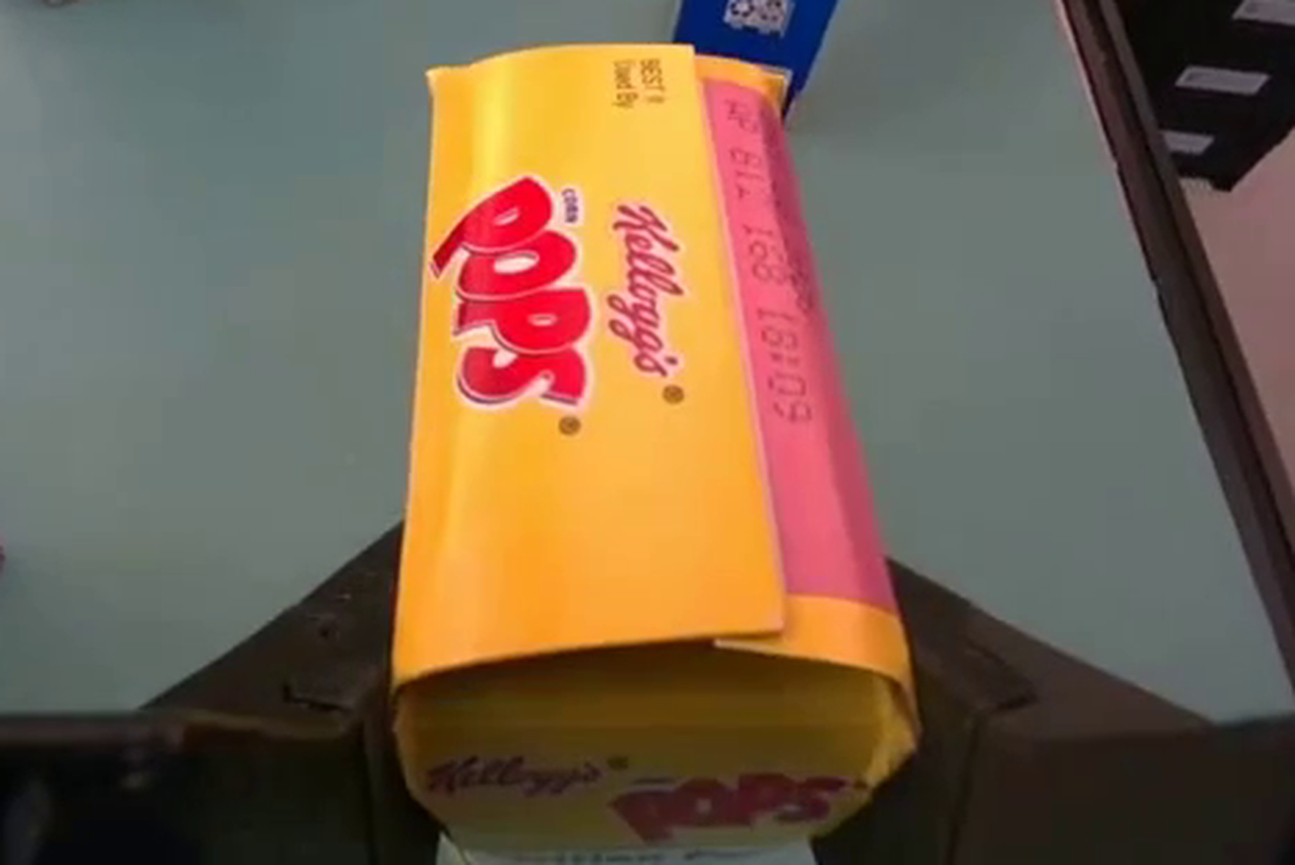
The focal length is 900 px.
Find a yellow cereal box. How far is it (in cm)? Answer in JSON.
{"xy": [657, 682], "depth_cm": 6.5}
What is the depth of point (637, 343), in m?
0.07
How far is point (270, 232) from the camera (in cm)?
26.6
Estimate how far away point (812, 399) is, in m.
0.07
